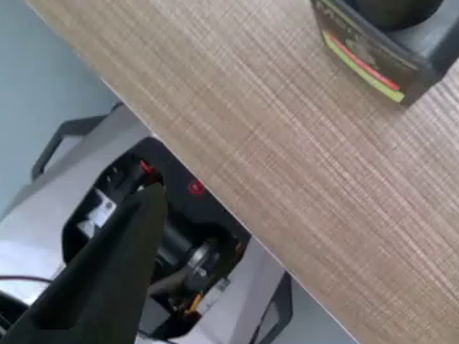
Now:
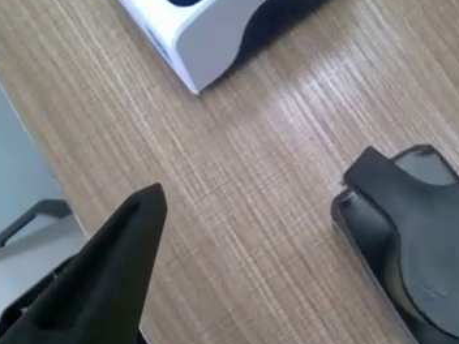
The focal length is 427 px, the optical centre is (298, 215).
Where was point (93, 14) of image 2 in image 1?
out of view
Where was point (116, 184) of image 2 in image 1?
[128, 41]
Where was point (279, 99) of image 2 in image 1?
out of view
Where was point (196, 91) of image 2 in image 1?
out of view
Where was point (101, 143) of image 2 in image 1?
[104, 6]
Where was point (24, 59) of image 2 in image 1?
out of view
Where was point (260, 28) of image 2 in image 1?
out of view
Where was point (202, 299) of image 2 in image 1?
[226, 124]
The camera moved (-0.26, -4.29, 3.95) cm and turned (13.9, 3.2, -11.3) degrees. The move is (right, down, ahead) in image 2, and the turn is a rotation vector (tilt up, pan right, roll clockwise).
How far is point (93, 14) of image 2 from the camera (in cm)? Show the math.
Same point in image 1: out of view, so can't triangulate
Estimated depth ≈ 23.8 cm
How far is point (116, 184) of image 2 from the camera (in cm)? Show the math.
Same point in image 1: (128, 41)
Lens distortion: small
With the camera's turn undone = (128, 41) rotated by (-13.9, -3.2, 11.3) degrees = (139, 120)
Parallax in y = 120 - 184 = -64 px
Pixels from centre = 120 - 215 = -95 px
Depth = (focal length * move down - pixels from centre * move ahead) / parallax = (427 * (-4.29) - (-95) * 3.95) / (-64) = (-1831.83 - (-375.25)) / (-64) = -1456.58 / (-64) = 22.8 cm
